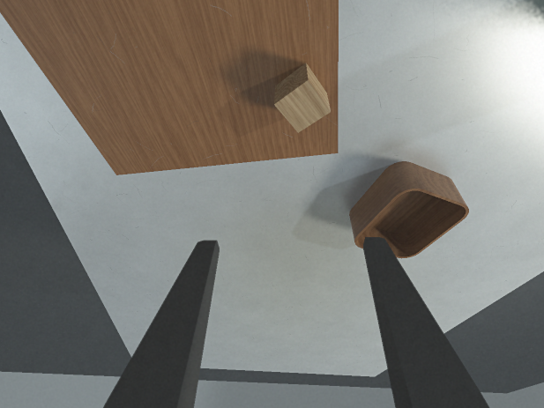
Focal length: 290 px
<question>How far is the block at column 301, row 99 from where the picture was taken, in m? Just the number.</question>
<answer>0.199</answer>
<question>How far is the tray at column 409, row 211 from where the picture was taken, in m? Just the number.</question>
<answer>0.312</answer>
<question>How far is the spot at column 236, row 337 from where the picture was taken, in m? Just the number.</question>
<answer>0.608</answer>
<question>How far is the spot at column 216, row 303 from where the picture was taken, in m? Just the number.</question>
<answer>0.494</answer>
<question>How far is the spot at column 398, row 84 from where the picture was taken, in m? Just the number.</question>
<answer>0.217</answer>
<question>How far is the spot at column 275, row 143 from where the picture was taken, in m? Just the number.</question>
<answer>0.260</answer>
<question>Which is the more faraway one, the spot at column 14, row 224 or the spot at column 11, row 289?</question>
<answer>spot at column 11, row 289</answer>
